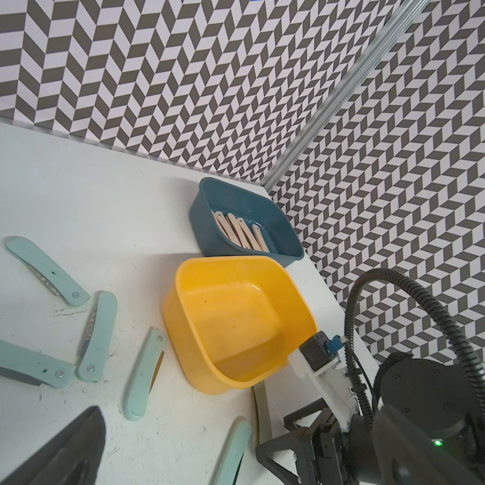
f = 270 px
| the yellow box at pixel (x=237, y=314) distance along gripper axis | 11.9 in |
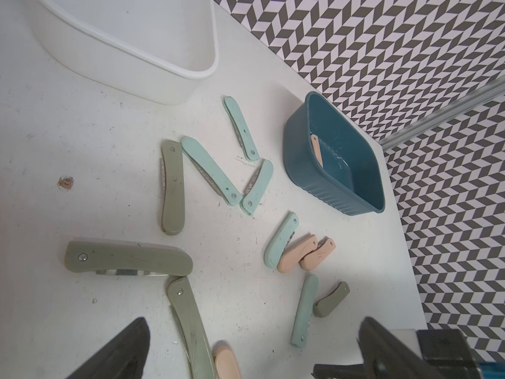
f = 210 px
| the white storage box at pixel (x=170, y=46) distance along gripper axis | 11.2 in |
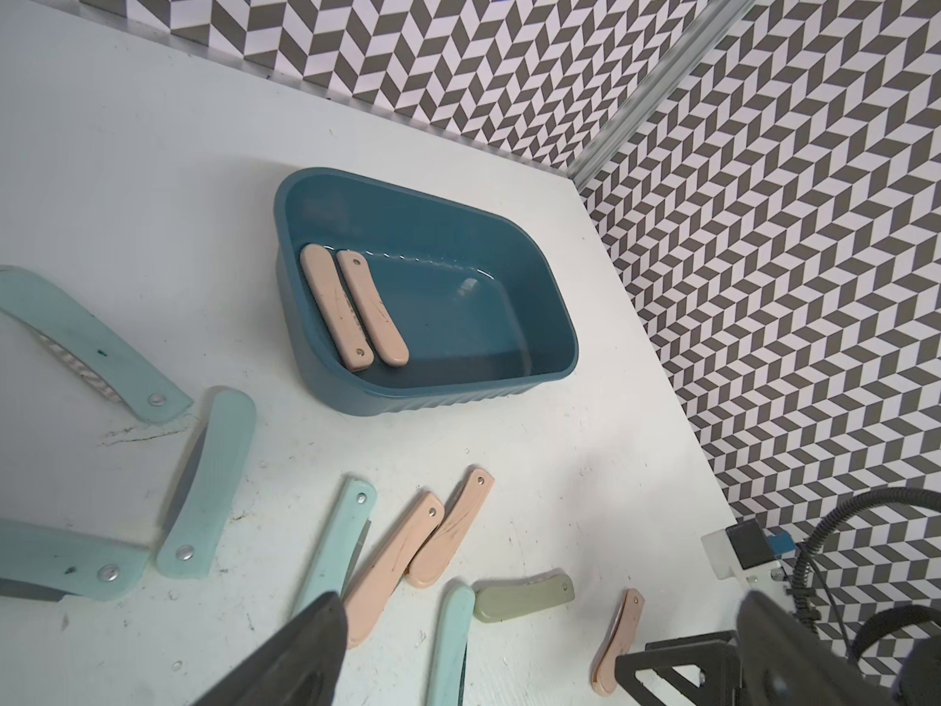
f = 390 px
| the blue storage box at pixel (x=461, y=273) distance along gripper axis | 14.3 in |
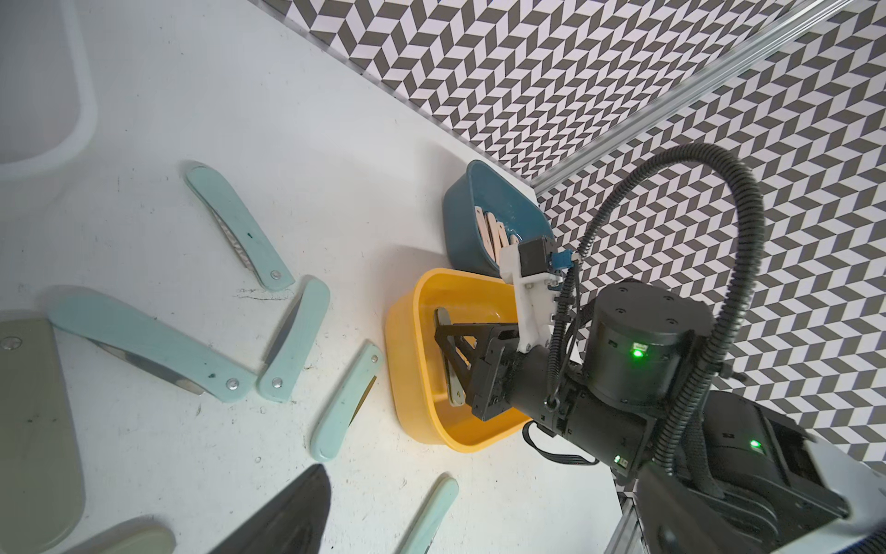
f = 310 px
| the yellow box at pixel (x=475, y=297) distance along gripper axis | 12.0 in |
